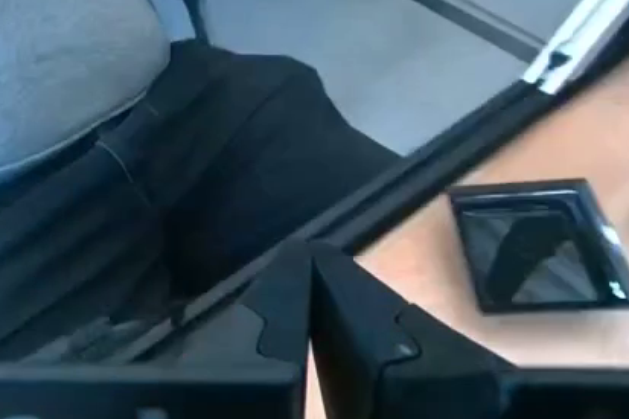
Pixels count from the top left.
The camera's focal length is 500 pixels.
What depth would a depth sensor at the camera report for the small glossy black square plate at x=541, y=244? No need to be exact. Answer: 8in
